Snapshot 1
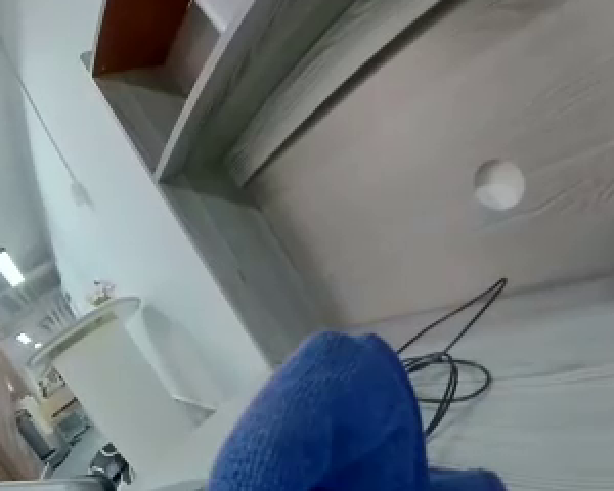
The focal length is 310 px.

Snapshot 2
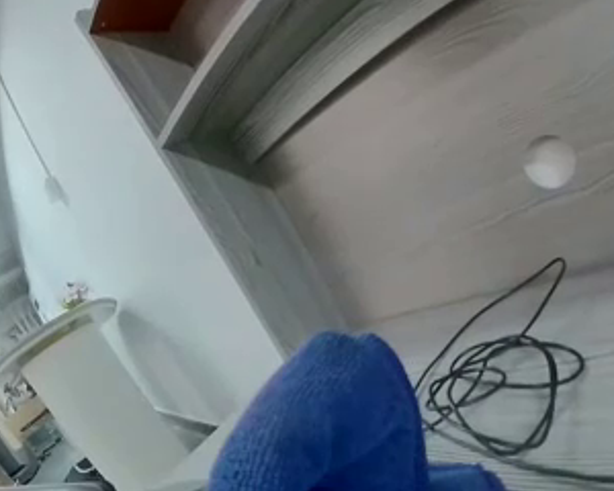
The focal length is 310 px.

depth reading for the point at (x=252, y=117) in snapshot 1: 16.4 inches
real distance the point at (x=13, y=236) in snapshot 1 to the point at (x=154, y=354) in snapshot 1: 112.4 inches
